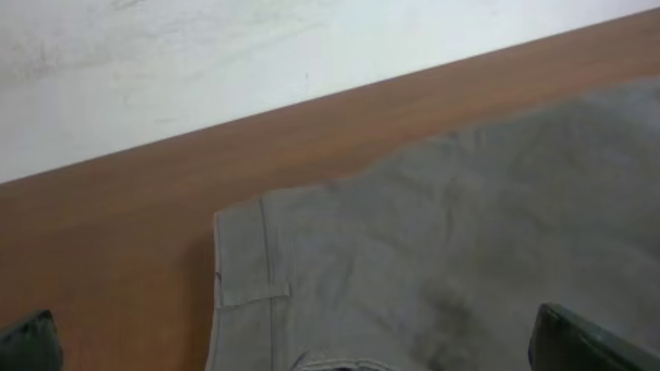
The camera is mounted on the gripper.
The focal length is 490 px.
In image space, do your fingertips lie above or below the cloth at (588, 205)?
below
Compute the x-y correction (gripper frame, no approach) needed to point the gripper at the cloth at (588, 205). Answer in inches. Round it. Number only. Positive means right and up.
8, -4
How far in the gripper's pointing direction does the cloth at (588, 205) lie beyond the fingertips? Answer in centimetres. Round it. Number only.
21
